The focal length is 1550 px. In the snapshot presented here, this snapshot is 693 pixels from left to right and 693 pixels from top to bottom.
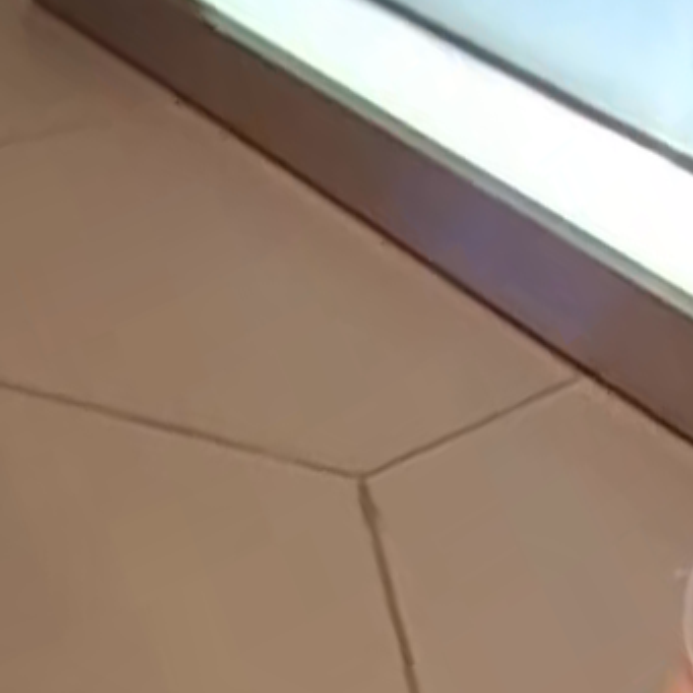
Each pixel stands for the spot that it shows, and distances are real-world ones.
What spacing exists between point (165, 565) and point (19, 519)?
10.4 cm

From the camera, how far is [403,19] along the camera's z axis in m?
1.539

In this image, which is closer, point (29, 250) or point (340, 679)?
point (340, 679)

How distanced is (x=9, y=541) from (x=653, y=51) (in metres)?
0.584

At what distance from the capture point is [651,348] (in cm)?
114.4

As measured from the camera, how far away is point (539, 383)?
3.524ft

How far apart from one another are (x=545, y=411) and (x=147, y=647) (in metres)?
0.318

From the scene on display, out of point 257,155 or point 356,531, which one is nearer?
point 356,531

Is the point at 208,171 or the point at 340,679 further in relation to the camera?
the point at 208,171

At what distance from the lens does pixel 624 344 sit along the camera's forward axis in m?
1.134

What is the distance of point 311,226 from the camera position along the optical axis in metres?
1.403

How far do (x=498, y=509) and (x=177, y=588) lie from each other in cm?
23.1

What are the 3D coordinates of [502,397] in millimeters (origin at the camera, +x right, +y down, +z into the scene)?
(107, 35, 1050)

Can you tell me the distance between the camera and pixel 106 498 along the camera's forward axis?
1.056 meters

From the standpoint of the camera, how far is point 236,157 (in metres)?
1.334

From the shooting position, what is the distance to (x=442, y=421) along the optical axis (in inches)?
40.38

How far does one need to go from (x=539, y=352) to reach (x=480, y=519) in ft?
0.412

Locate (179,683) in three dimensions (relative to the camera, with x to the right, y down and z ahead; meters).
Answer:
(-0.114, 0.233, 1.095)

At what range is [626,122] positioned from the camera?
3.925ft

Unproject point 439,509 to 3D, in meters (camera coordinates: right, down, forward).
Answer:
(0.065, 0.112, 1.066)

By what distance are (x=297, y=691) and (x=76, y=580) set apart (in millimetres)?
179
